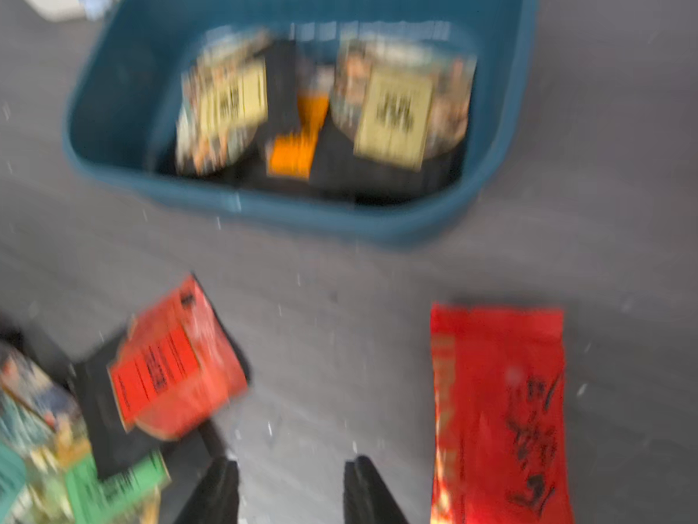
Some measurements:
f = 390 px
Question: Give me the range from the camera to the spot at pixel 70,495.
A) 14 inches
B) 51 inches
C) 26 inches
D) 7 inches
Answer: D

Question: Distance of the spot at pixel 16,2 relative to the spot at pixel 91,436?
A) 37 inches
B) 18 inches
C) 72 inches
D) 144 inches
Answer: B

Question: Length of the straight line joining the spot at pixel 368,15 and the spot at pixel 139,214?
A) 13 inches
B) 8 inches
Answer: B

Question: What distance separates the spot at pixel 226,356 from the camera?
A) 8 inches
B) 18 inches
C) 38 inches
D) 83 inches
Answer: A

Question: What's the range from the camera to the spot at pixel 139,214?
A) 2 inches
B) 3 inches
C) 5 inches
D) 10 inches
Answer: D

Question: Estimate the distance between the camera and the spot at pixel 16,2.
A) 11 inches
B) 7 inches
C) 15 inches
Answer: C

